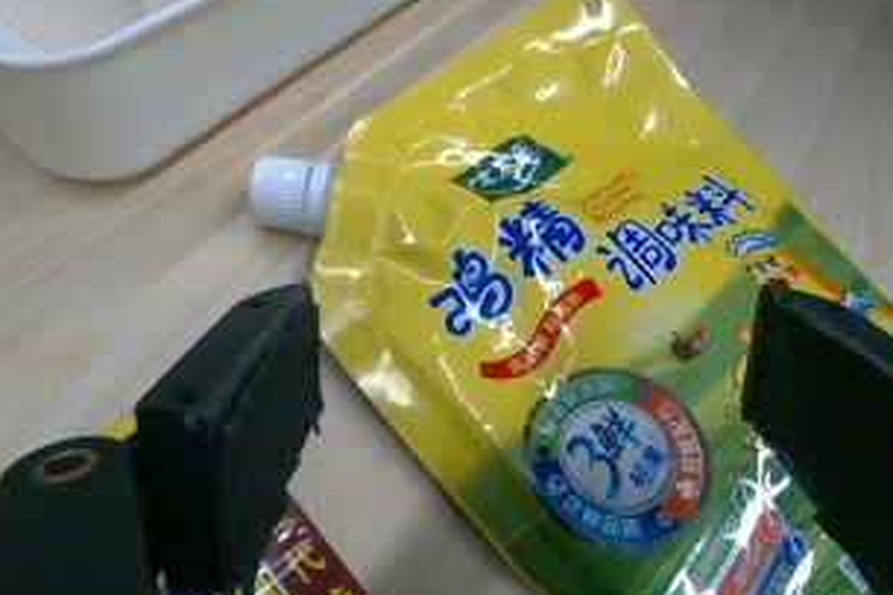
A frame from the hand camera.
Prompt: Dragging the mouse pointer from the white cap located at (x=294, y=194) to the yellow pouch in this image, which way would it move, right or left?
Response: right

Prompt: If a tracker's offset is estimated x minus true x (rightward positive), and it put the estimate on the yellow pouch when the truth was the white cap located at (x=294, y=194), is the offset positive or negative?
Response: positive

Prompt: With sorted(objs, key=lambda o: o.x), would the tray located at (x=77, y=77) appear after or before a detection at the image's centre column?
Response: before

Prompt: If this photo were flipped upside down, would the white cap located at (x=294, y=194) appear below the yellow pouch?
Response: yes

